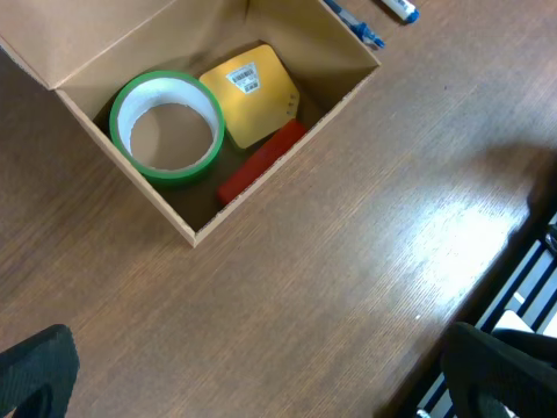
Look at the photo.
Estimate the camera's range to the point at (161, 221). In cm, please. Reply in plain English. The point at (161, 221) sits about 33.3cm away.
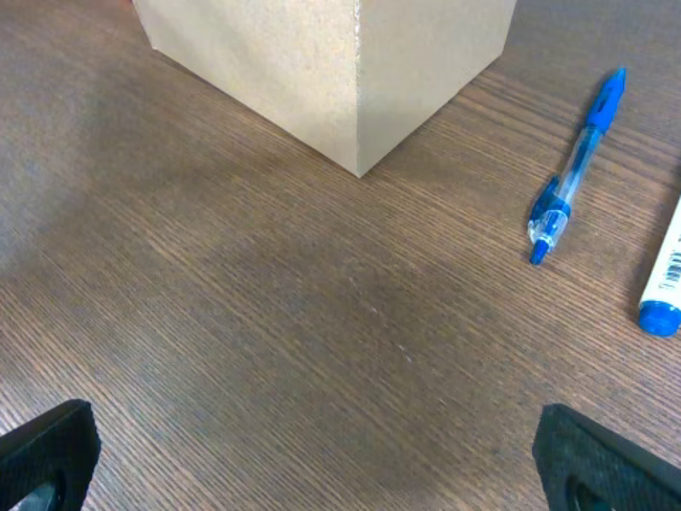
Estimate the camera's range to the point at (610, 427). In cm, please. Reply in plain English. The point at (610, 427) sits about 17.6cm away.
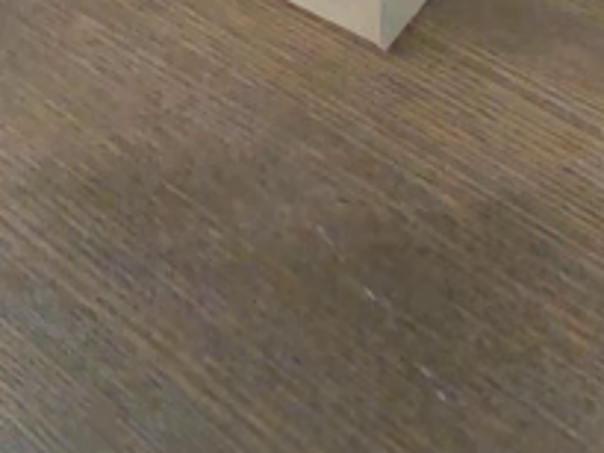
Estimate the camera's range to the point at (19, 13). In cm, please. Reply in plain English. The point at (19, 13) sits about 25.2cm away.
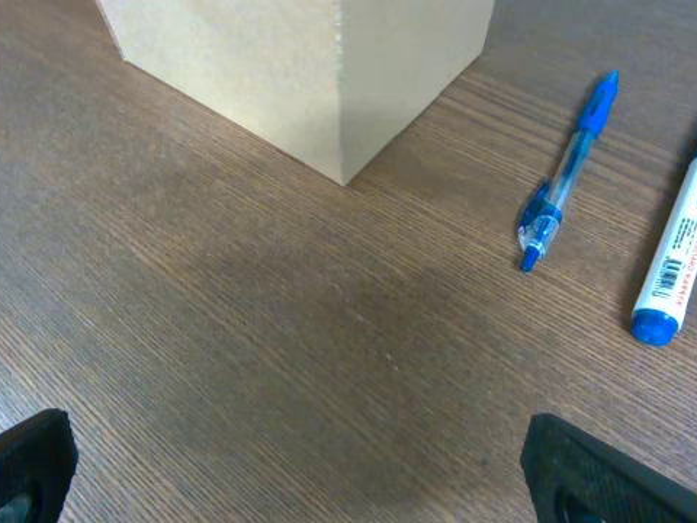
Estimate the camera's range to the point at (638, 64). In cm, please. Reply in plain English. The point at (638, 64) sits about 28.8cm away.
